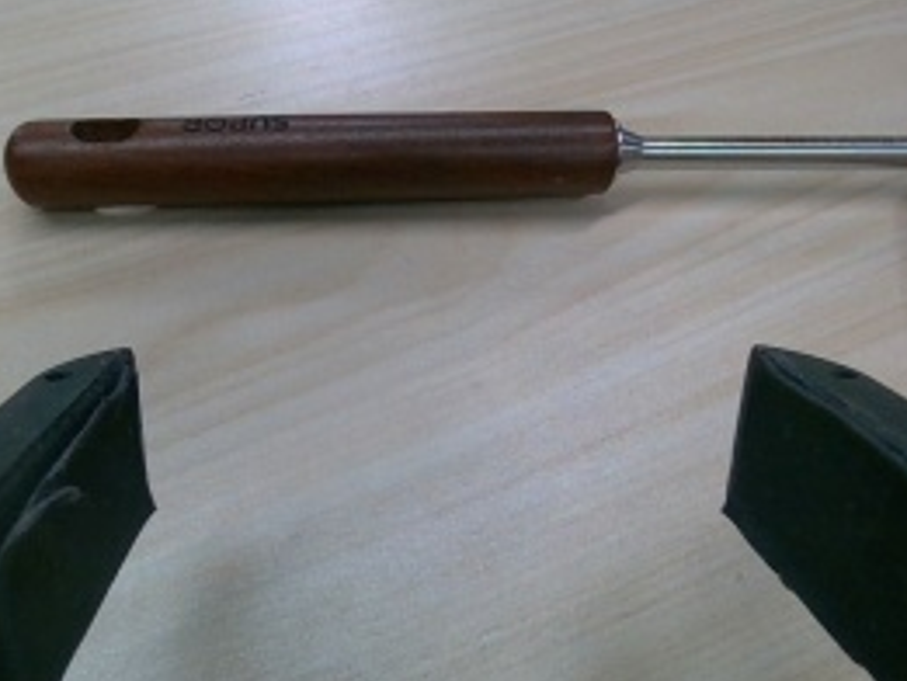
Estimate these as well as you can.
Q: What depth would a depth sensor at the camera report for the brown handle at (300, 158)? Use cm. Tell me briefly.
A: Approximately 15.5cm.
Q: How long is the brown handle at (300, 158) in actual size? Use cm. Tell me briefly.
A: Around 12.5cm, longest side.
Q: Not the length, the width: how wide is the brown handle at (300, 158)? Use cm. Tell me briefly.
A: About 1.7cm across.
